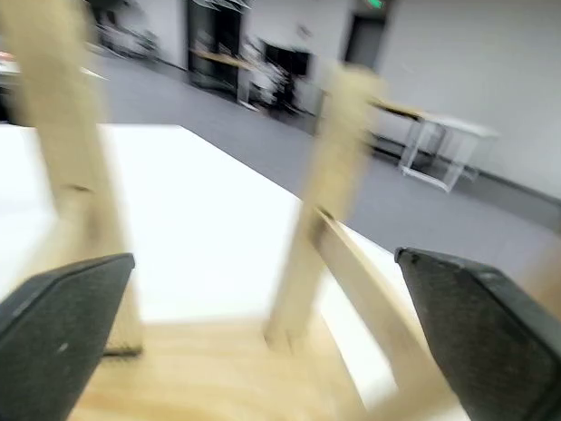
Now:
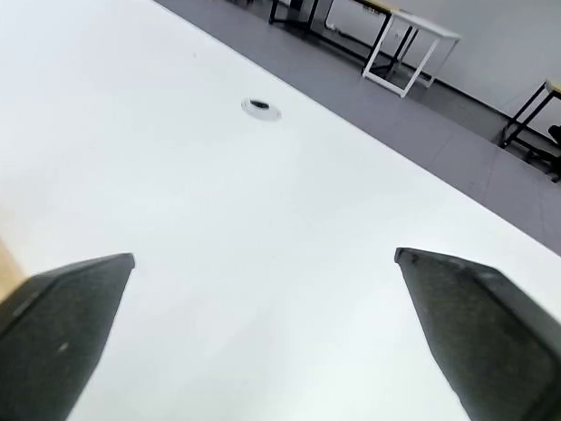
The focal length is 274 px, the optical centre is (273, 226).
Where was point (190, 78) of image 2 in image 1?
[263, 237]
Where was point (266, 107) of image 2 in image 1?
hidden
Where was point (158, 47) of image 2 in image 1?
[234, 205]
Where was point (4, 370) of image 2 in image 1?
on the gripper
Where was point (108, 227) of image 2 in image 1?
out of view
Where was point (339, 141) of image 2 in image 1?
hidden
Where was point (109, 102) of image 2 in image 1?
[196, 279]
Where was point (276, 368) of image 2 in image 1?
out of view
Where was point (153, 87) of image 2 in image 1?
[233, 253]
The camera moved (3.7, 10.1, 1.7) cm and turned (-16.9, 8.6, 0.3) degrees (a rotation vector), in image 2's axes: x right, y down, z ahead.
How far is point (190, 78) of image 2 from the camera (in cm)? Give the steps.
Match in image 1: (263, 237)
Lens distortion: small
Without the rotation = (263, 237) rotated by (16.9, -8.6, -0.3) degrees = (220, 154)
Shift in y = 154 - 78 = 76 px
Pixels from centre = 154 - 226 = -72 px
Depth = (focal length * move down - pixels from centre * move ahead) / shift = (274 * 10.1 - (-72) * 1.7) / 76 = (2767.4 - (-122.4)) / 76 = 2889.8 / 76 = 38.0 cm
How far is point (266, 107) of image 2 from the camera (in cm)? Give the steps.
Match in image 1: hidden, so can't triangulate
Estimated depth ~ 38.9 cm
